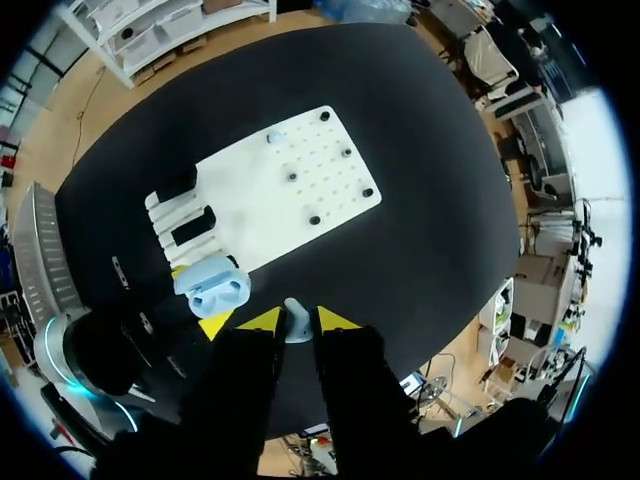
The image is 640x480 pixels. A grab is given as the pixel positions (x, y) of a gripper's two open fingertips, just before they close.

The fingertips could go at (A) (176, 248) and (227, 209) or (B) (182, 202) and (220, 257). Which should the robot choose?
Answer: A

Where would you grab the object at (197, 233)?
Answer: [[178, 247], [221, 205]]

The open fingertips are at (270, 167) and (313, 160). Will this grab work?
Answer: No

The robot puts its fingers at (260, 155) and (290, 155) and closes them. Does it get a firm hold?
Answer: No

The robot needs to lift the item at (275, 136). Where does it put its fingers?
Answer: [[260, 142], [289, 141]]

